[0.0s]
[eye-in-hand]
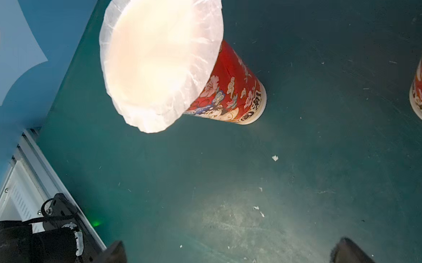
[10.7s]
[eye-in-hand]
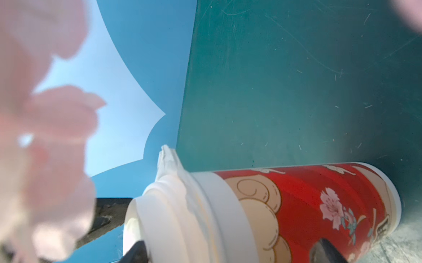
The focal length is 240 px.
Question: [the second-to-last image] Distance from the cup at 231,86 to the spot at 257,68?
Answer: 12.2 cm

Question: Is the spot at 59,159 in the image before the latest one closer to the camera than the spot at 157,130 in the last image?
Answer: yes

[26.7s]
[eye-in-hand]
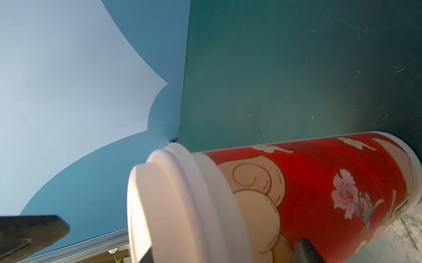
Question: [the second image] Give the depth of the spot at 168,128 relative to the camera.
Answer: 61.1 cm

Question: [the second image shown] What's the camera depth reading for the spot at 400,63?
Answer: 17.7 cm

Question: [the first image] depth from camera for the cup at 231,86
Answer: 20.7 cm

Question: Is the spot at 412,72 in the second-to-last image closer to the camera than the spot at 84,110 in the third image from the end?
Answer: yes

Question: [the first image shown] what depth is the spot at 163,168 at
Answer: 37.0 cm

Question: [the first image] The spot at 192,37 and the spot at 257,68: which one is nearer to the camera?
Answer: the spot at 192,37

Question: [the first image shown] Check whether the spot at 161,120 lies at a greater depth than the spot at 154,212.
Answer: no

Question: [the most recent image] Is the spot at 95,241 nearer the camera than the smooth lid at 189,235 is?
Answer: no

